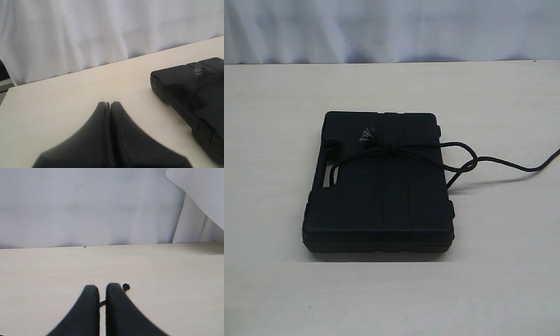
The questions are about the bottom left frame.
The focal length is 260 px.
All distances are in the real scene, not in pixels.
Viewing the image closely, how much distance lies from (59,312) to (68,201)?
33.6cm

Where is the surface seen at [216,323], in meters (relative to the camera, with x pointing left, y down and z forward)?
(-0.185, 0.128, 0.492)

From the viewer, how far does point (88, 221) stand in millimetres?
744

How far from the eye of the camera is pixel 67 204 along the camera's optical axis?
2.312ft

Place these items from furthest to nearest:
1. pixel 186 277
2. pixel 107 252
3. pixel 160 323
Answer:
pixel 107 252 > pixel 186 277 > pixel 160 323

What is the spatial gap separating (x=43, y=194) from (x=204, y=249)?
1.660 feet

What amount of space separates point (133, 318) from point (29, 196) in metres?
0.646

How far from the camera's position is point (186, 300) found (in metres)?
0.552

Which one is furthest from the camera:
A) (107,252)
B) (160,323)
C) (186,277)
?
(107,252)

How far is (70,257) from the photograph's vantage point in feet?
2.268

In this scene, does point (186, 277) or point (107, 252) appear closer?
point (186, 277)

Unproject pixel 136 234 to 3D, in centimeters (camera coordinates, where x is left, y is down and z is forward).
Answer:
(-7.4, -5.5, 80.6)

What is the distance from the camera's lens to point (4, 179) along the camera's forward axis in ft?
2.082

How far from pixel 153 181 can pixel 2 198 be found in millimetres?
413

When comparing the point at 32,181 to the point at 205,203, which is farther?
the point at 205,203

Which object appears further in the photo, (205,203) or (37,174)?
(205,203)

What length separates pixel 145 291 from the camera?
0.568 m

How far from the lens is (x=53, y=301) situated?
50.2 cm

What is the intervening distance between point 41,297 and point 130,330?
1.516 ft

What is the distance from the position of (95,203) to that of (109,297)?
0.644 meters

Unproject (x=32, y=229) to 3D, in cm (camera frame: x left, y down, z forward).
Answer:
(22.0, -6.3, 70.9)

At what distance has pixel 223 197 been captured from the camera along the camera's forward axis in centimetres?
74.8

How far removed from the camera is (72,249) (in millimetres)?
736
